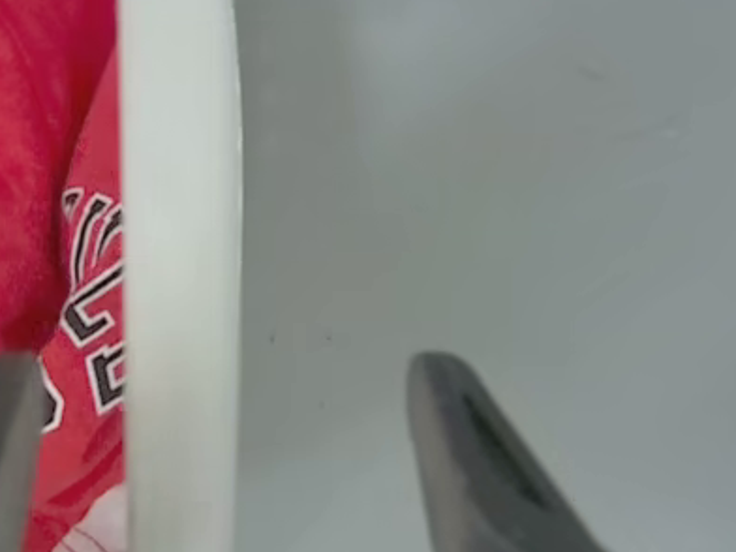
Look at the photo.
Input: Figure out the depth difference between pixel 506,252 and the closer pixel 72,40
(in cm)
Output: 5.7 cm
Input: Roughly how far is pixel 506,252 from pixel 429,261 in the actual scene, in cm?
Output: 2.0 cm
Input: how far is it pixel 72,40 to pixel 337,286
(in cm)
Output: 9.9 cm
